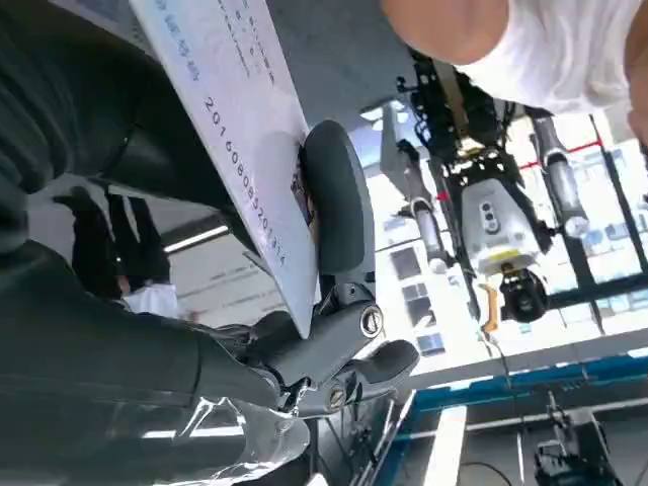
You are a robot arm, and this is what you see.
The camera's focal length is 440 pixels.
sensor-to-spot at pixel [464, 117] distance ... 6 feet
distance camera to the spot at pixel [339, 60] ... 9 feet
distance from camera to the spot at pixel [312, 87] ... 10 feet
